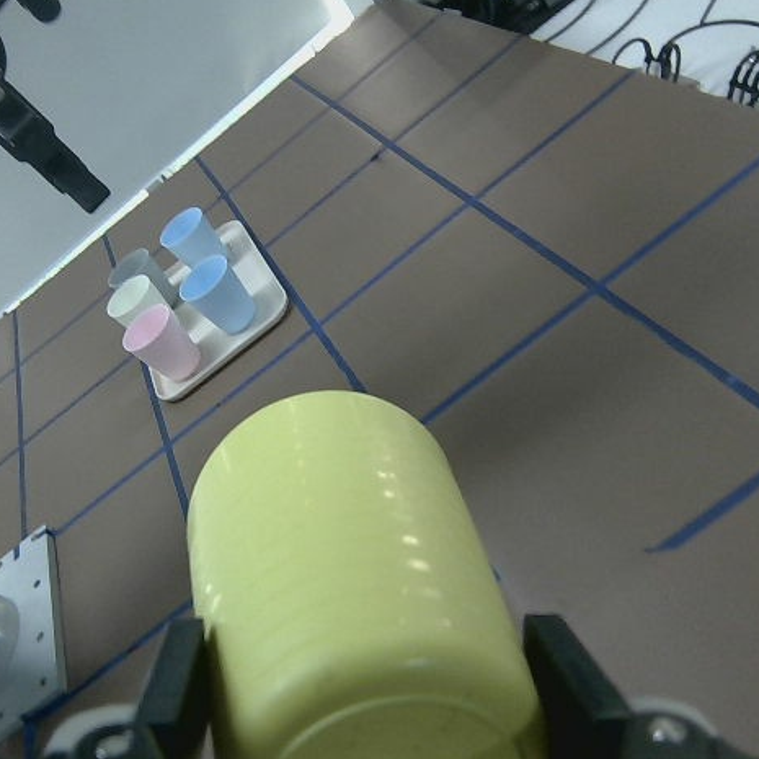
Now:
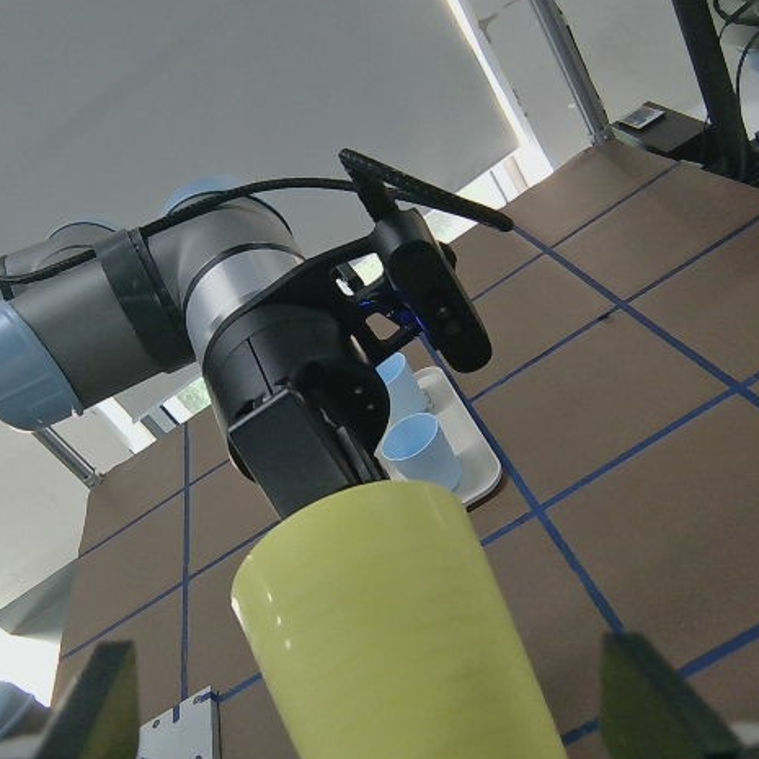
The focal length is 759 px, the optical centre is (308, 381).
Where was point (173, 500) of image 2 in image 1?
[5, 381]
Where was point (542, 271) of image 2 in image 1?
[328, 124]
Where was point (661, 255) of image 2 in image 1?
[423, 97]
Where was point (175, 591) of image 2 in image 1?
[12, 457]
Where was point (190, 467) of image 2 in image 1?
[20, 349]
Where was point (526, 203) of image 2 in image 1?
[317, 63]
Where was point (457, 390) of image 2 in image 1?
[254, 239]
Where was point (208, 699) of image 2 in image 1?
[44, 535]
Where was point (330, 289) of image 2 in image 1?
moved
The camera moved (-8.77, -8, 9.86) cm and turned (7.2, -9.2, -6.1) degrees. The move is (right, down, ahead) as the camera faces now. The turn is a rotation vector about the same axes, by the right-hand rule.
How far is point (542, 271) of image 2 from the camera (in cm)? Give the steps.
In image 1: (328, 124)
Lens distortion: small
Corrected for the turn = (328, 124) rotated by (-7.2, 9.2, 6.1) degrees = (471, 232)
Disparity in x = 471 - 542 = -71 px
Pixels from centre = 471 - 308 = 163 px
Depth = (focal length * move right - pixels from centre * move ahead) / disparity = (759 * (-8.77) - 163 * 9.86) / (-71) = (-6656.43 - 1607.18) / (-71) = -8263.61 / (-71) = 116.4 cm
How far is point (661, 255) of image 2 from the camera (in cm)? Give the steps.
In image 1: (423, 97)
Lens distortion: small
Corrected for the turn = (423, 97) rotated by (-7.2, 9.2, 6.1) degrees = (570, 212)
Disparity in x = 570 - 661 = -91 px
Pixels from centre = 570 - 308 = 262 px
Depth = (focal length * move right - pixels from centre * move ahead) / disparity = (759 * (-8.77) - 262 * 9.86) / (-91) = (-6656.43 - 2583.32) / (-91) = -9239.75 / (-91) = 101.5 cm
